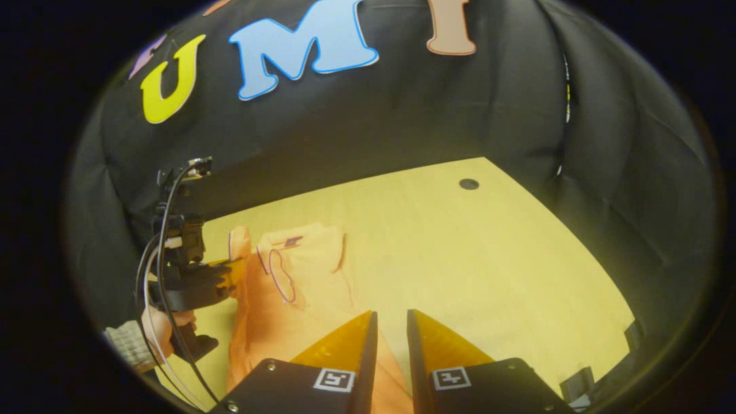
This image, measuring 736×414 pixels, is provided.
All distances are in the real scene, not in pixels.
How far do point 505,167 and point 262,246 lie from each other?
74.1 centimetres

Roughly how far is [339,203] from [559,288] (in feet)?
1.81

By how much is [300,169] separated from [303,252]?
30.6cm

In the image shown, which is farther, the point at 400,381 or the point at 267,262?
the point at 267,262

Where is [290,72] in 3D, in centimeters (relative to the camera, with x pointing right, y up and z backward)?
(-19.5, 36.8, -40.3)

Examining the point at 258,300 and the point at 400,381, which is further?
the point at 258,300

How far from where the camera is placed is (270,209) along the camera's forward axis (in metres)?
0.64

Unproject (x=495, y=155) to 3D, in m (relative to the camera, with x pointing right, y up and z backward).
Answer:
(0.400, 0.198, -0.592)

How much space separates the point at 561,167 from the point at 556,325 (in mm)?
567

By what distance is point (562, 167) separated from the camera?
47.0 cm

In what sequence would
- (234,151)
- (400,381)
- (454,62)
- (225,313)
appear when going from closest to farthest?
(400,381), (225,313), (454,62), (234,151)

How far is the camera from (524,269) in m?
0.29

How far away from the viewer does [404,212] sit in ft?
1.64

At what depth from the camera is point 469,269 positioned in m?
0.33

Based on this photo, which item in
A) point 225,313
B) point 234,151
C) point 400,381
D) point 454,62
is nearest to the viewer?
point 400,381

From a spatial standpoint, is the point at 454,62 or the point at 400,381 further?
the point at 454,62

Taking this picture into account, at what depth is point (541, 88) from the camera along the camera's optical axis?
0.39 metres

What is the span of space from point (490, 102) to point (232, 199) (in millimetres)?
890

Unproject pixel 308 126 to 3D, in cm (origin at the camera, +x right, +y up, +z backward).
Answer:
(-16.0, 24.0, -52.3)

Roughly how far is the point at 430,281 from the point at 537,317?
19.5 cm

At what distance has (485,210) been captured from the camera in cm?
44.0

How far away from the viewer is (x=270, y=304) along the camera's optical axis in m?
0.33

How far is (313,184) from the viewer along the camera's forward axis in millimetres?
657
